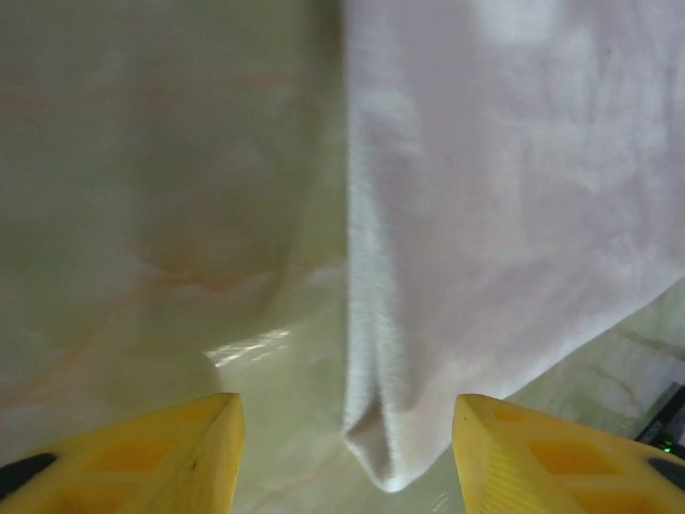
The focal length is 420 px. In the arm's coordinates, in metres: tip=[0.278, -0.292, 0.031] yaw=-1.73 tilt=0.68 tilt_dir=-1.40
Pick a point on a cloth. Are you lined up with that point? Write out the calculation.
Cloth: pixel (517, 186)
Where the gripper would land if lowered vertically: (307, 356)
Gap right in the picture ≈ 0.076 m
Gap up in the picture ≈ 0.039 m
Picture right, in the arm's axes = (cos(yaw), sin(yaw)) = (cos(-1.73), sin(-1.73)) = (-0.159, -0.987)
Picture up, in the arm's axes = (-sin(yaw), cos(yaw)) = (0.987, -0.159)
Move = gap right × picture right + gap up × picture up = 0.076 × (-0.159, -0.987) + 0.039 × (0.987, -0.159) = (0.026, -0.081) m
Goal = tip + move = (0.278, -0.292) + (0.026, -0.081) = (0.304, -0.373) m
Length of the move = √(0.026² + (-0.081)²) = 0.085 m
Lined up (within 0.02 m)? 0.085 ≥ 0.02, so no
